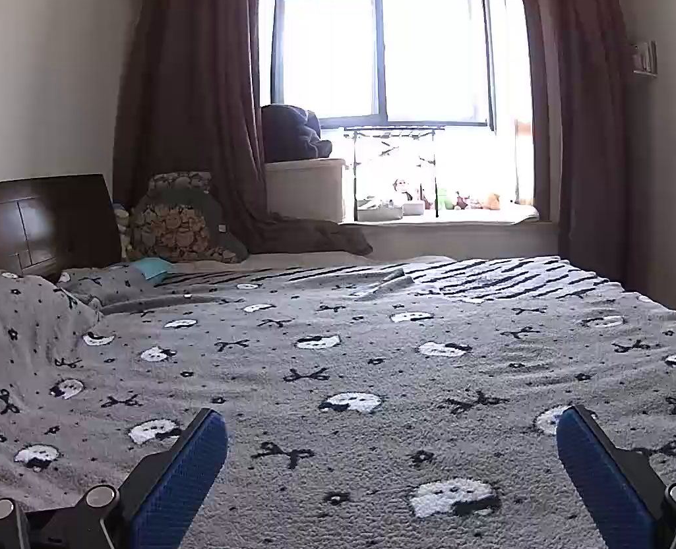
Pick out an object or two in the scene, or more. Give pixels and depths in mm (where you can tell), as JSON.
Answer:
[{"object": "grey blanket", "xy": [394, 400], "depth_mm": 587}, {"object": "window", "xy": [388, 57]}]

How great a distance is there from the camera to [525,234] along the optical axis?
178.9 centimetres

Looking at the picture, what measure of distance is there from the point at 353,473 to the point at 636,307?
80.9cm

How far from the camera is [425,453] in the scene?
1.502ft

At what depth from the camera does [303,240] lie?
1816mm

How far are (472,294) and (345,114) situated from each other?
1.767 meters

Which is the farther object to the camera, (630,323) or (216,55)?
(216,55)

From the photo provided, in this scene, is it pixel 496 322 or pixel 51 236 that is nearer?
pixel 496 322

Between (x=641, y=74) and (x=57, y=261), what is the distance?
2.696 m

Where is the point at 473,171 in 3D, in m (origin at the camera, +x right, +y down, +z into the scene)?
(0.855, -0.676, 2.451)

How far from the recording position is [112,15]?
151.2 centimetres

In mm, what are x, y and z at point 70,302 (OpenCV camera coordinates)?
(-703, 60, 893)

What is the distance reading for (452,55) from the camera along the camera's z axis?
7.695ft

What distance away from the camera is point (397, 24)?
231.9 centimetres

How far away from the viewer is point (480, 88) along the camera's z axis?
7.781 ft

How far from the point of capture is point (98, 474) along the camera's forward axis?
430mm

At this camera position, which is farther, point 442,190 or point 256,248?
point 442,190

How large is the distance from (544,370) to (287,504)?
476 mm
